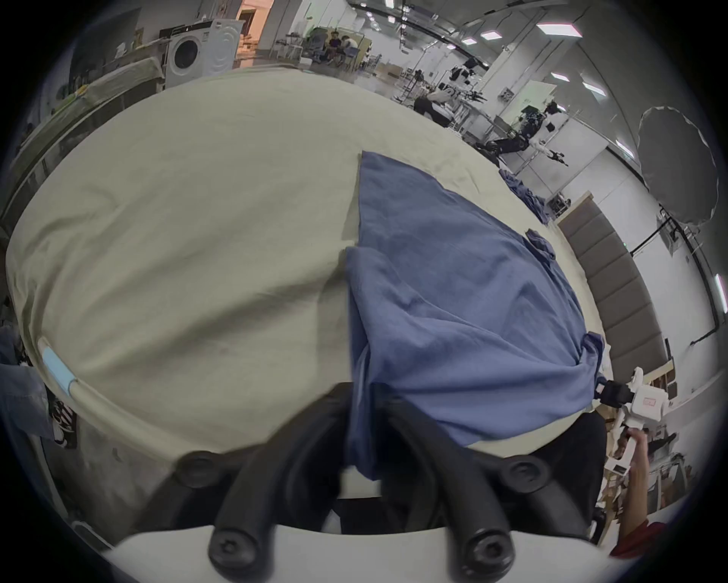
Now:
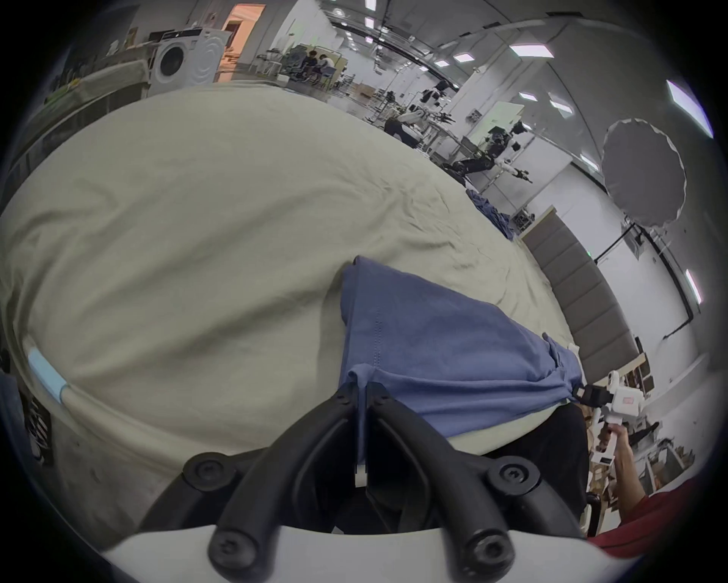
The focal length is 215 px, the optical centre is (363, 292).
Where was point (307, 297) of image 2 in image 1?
[298, 292]
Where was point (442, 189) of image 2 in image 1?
[472, 169]
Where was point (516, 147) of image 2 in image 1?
[551, 128]
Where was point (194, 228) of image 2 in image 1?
[187, 223]
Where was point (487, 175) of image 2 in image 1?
[521, 156]
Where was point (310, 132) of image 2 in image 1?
[325, 112]
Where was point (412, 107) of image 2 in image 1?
[441, 85]
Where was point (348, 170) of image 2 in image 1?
[364, 149]
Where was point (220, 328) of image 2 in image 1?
[203, 327]
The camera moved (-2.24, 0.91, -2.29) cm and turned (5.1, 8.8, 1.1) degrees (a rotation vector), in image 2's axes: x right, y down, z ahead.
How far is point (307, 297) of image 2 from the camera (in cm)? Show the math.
In image 1: (298, 292)
Lens distortion: small
Corrected for the turn = (298, 292) rotated by (-5.1, -8.8, -1.1) degrees = (260, 313)
Disparity in x = 260 - 307 = -47 px
Pixels from centre = 260 - 363 = -103 px
Depth = (focal length * move right - pixels from centre * move ahead) / disparity = (215 * (-2.24) - (-103) * (-2.29)) / (-47) = (-481.6 - 235.87) / (-47) = -717.47 / (-47) = 15.3 cm
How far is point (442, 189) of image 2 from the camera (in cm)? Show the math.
In image 1: (472, 169)
Lens distortion: too large to triangulate
Depth ≈ 60.0 cm
